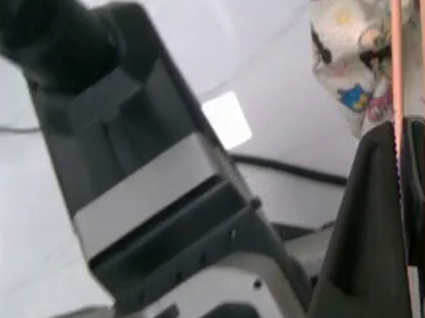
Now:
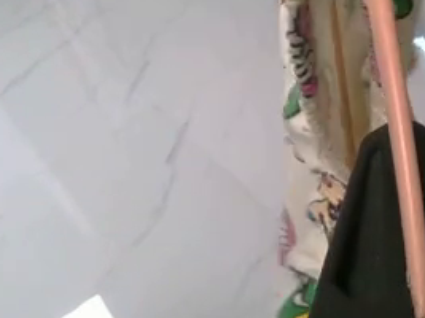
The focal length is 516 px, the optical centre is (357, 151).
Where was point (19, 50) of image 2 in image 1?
out of view
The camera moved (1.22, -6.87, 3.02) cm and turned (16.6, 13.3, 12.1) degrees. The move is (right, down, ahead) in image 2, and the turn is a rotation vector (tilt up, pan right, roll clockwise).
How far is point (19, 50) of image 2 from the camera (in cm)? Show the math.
Same point in image 1: out of view, so can't triangulate
Depth by eye ≈ 189.8 cm
